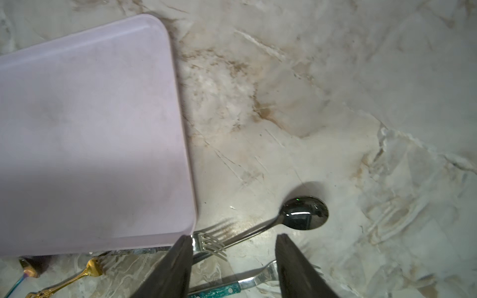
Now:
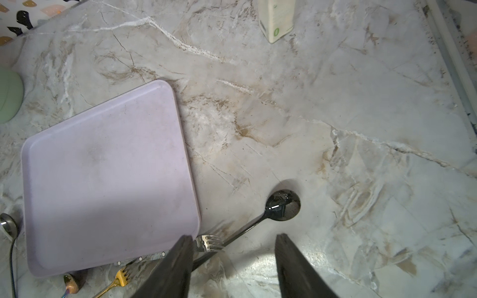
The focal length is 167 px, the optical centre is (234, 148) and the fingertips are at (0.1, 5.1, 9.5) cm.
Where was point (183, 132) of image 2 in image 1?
[180, 101]
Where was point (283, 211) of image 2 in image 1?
[308, 222]
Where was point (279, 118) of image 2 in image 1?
[315, 101]
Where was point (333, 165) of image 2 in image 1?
[373, 172]
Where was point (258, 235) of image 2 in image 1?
[266, 241]
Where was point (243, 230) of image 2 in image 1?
[250, 233]
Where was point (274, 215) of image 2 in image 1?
[291, 223]
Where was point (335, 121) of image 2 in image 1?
[387, 117]
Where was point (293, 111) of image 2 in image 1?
[335, 94]
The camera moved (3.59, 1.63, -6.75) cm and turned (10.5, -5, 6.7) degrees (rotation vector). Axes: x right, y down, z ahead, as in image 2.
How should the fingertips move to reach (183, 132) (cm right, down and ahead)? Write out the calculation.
In image 1: (180, 101)
Lens distortion: small
With the camera's turn undone = (180, 101) rotated by (-10.5, 5, -6.7) degrees = (194, 139)
Parallax in x = 194 - 183 = 11 px
Pixels from centre = 194 - 234 = -40 px
Depth = (focal length * move right - pixels from centre * move ahead) / parallax = (167 * 3.59 - (-40) * (-6.75)) / 11 = (599.53 - 270) / 11 = 329.53 / 11 = 30.0 cm
Right of the camera ~ -9.3 cm
Down from the camera ~ -2.5 cm
Offset = (right, down, depth) - fingertips = (-9.3, -2.5, 30.0) - (0.1, 5.1, 9.5) = (-9.4, -7.6, 20.5) cm
Between the fingers? no
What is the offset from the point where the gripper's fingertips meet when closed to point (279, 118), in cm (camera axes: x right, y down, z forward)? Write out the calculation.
In image 1: (315, 101)
Lens distortion: small
With the camera's turn undone = (315, 101) rotated by (-10.5, 5, -6.7) degrees = (326, 121)
Parallax in x = 326 - 279 = 47 px
Pixels from centre = 326 - 234 = 92 px
Depth = (focal length * move right - pixels from centre * move ahead) / parallax = (167 * 3.59 - 92 * (-6.75)) / 47 = (599.53 - (-621)) / 47 = 1220.53 / 47 = 26.0 cm
Right of the camera ~ 6.9 cm
Down from the camera ~ -4.3 cm
Offset = (right, down, depth) - fingertips = (6.9, -4.3, 26.0) - (0.1, 5.1, 9.5) = (6.8, -9.4, 16.5) cm
Between the fingers? no
